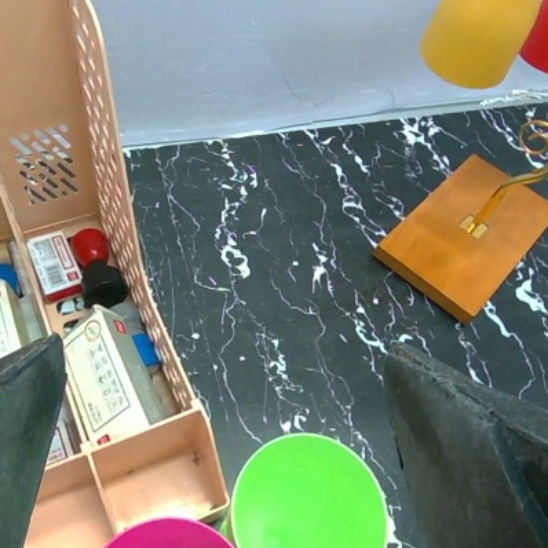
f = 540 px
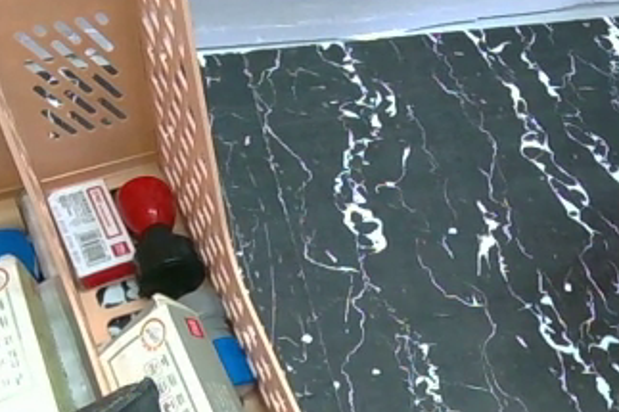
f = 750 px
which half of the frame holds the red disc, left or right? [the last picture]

left

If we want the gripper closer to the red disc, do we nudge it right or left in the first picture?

left

